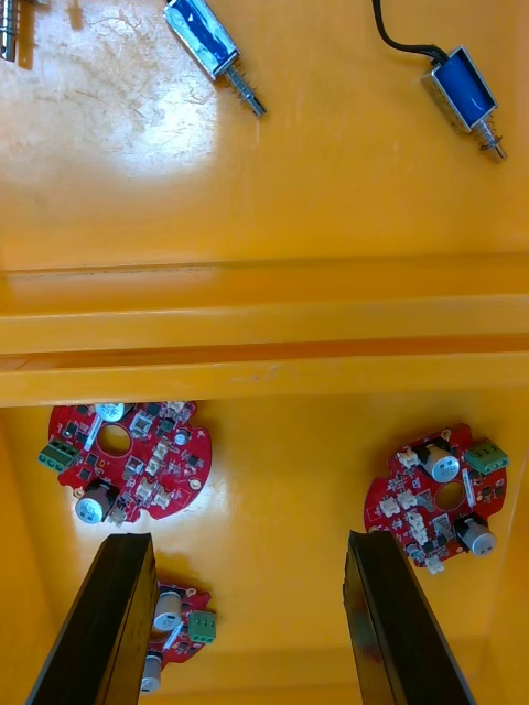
Depth-wise, point (468, 118) exceeds point (283, 340) by 2.6 centimeters.
Point (119, 180) sits 19.9 centimeters from the camera.
Point (482, 681) has a depth from the camera of 31.1 centimeters.
Judging by eye, point (194, 378) is 16.2 centimeters from the camera.
The estimated distance from point (283, 340) to point (194, 378) is 3.6 centimeters.
